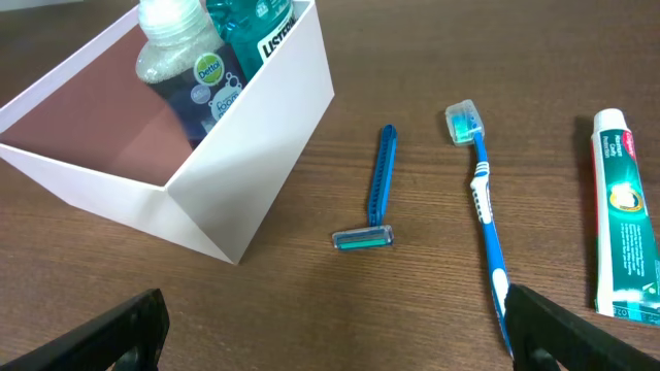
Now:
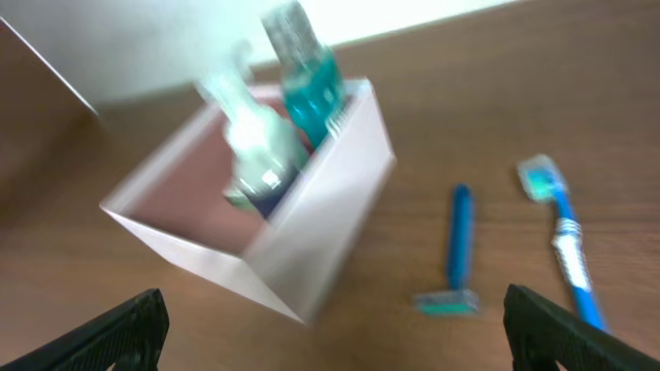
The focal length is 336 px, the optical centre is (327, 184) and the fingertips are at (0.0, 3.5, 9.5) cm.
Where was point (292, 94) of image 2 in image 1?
[218, 4]
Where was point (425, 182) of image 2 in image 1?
[357, 122]
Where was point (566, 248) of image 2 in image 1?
[479, 189]
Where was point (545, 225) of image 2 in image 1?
[462, 167]
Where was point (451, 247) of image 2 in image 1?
[374, 187]
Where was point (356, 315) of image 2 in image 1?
[279, 254]
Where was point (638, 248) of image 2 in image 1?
[539, 190]
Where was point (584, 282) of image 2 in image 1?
[490, 219]
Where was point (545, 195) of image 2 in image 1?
[465, 139]
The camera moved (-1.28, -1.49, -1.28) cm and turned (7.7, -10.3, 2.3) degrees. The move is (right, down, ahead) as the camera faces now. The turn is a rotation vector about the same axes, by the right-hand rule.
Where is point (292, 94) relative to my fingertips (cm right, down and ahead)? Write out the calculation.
Match in image 1: (218, 4)
Lens distortion: small
With the camera's turn undone = (218, 4) rotated by (-7.7, 10.3, -2.3) degrees = (281, 67)
Parallax in y = 67 - 94 = -27 px
Pixels from centre = 67 - 184 = -117 px
Depth = (focal length · move down - pixels from centre · move ahead) / parallax = (336 · (-1.49) - (-117) · (-1.28)) / (-27) = (-500.64 - 149.76) / (-27) = -650.4 / (-27) = 24.1 cm
Right of the camera = (x - centre x) · depth / focal length = (292 - 327) · 24.1 / 336 = -2.5 cm
Down from the camera = (y - centre y) · depth / focal length = (94 - 184) · 24.1 / 336 = -6.5 cm
From the fingertips = (right, down, depth) - fingertips = (-2.5, -6.5, 24.1) - (0.0, 3.5, 9.5) = (-2.5, -10.0, 14.6) cm
Between the fingers? no
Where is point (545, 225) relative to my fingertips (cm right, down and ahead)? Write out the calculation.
Match in image 1: (462, 167)
Lens distortion: small
With the camera's turn undone = (462, 167) rotated by (-7.7, 10.3, -2.3) degrees = (539, 206)
Parallax in y = 206 - 225 = -19 px
Pixels from centre = 206 - 184 = 22 px
Depth = (focal length · move down - pixels from centre · move ahead) / parallax = (336 · (-1.49) - 22 · (-1.28)) / (-19) = (-500.64 - (-28.16)) / (-19) = -472.48 / (-19) = 24.9 cm
Right of the camera ≈ 16.4 cm
Down from the camera ≈ 3.1 cm
From the fingertips = (right, down, depth) - fingertips = (16.4, 3.1, 24.9) - (0.0, 3.5, 9.5) = (16.4, -0.4, 15.4) cm
Between the fingers? no
